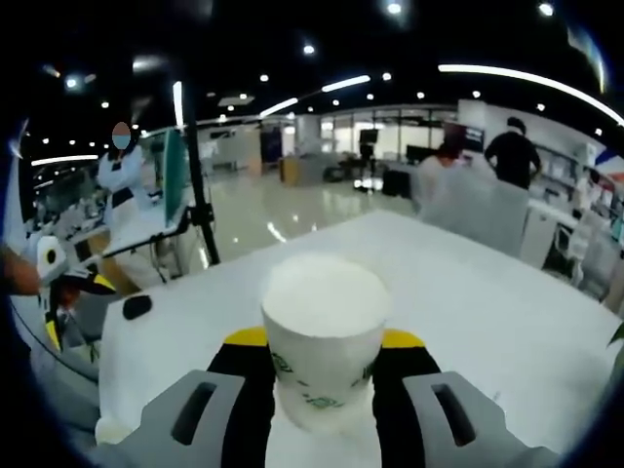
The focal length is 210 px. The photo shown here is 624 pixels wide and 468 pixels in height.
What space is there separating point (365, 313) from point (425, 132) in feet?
19.713

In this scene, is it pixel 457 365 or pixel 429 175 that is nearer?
pixel 457 365

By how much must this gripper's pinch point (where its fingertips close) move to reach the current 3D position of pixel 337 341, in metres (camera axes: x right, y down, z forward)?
(-0.006, -0.022, -0.068)

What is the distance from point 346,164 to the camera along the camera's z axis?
556.4 cm

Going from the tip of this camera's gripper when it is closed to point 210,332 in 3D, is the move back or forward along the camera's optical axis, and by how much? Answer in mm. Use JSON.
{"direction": "forward", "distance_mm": 204}

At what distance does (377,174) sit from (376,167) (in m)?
0.194

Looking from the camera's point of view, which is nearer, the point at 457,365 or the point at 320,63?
the point at 457,365

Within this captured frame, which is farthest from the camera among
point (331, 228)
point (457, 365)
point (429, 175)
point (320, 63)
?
point (320, 63)

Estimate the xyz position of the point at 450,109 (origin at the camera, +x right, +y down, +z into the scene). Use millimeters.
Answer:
(3309, -3285, 3774)

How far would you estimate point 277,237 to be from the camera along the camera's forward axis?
2.854 m

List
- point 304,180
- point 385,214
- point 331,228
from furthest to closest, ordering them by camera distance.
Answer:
point 304,180 > point 385,214 > point 331,228

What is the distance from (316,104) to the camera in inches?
218.00

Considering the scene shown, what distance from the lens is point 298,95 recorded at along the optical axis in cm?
463.7

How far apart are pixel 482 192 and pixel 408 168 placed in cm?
358.9

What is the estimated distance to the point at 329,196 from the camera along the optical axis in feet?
14.829

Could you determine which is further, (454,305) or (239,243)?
(239,243)

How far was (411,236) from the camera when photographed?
712 mm

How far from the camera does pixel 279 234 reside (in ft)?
9.595

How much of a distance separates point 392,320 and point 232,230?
10.262 ft

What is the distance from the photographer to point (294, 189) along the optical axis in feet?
16.472

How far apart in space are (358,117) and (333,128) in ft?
2.837

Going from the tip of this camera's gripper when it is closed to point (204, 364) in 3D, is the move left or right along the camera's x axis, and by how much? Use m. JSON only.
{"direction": "left", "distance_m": 0.214}

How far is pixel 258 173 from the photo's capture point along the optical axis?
6069 mm

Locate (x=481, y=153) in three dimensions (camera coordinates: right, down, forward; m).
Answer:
(2.057, -1.087, 1.917)

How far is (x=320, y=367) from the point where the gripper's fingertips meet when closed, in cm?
6.4

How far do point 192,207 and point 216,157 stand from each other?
608.2 cm

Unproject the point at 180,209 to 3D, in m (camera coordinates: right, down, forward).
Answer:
(-0.452, -0.092, 0.548)
